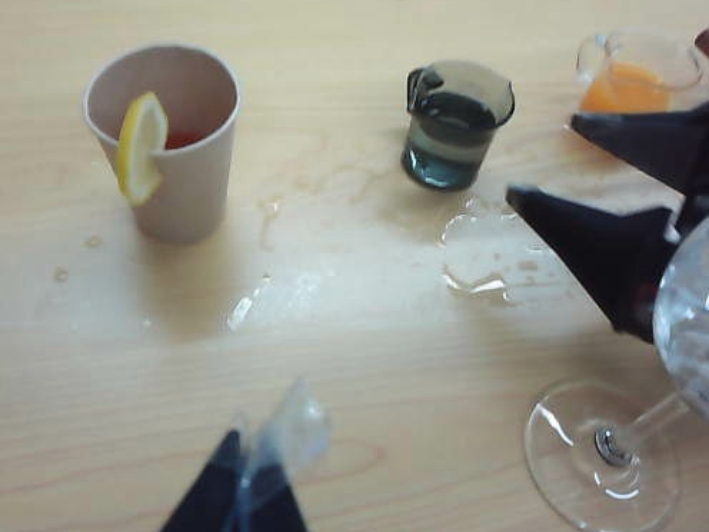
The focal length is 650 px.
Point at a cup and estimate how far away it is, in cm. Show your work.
Position in the image: (458, 123)
Edge pixels: (454, 190), (462, 61)
Apparent span = sqrt((462 - 454)^2 + (190 - 61)^2) = 129 px
True span ≈ 8.1 cm
Depth = focal length * true span / apparent span = 650 * 8.1 / 129 = 40.8 cm
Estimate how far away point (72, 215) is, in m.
0.376
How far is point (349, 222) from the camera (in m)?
0.388
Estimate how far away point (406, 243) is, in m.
0.381
